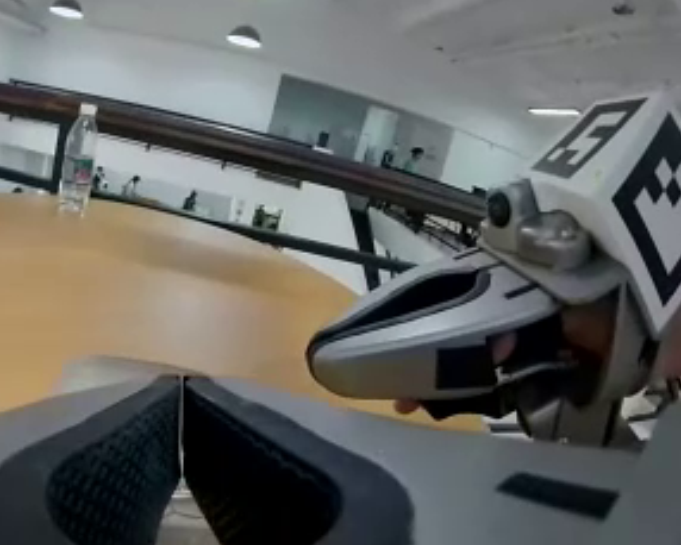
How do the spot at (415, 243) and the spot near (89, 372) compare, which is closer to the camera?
The spot near (89, 372)
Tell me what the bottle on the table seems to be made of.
The bottle seems to be made of clear plastic.
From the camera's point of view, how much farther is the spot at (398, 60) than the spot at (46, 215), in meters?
About 5.51 metres
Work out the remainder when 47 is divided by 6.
The remainder is 5.
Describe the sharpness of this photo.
Soft and slightly blurry
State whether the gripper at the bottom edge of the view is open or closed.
Closed
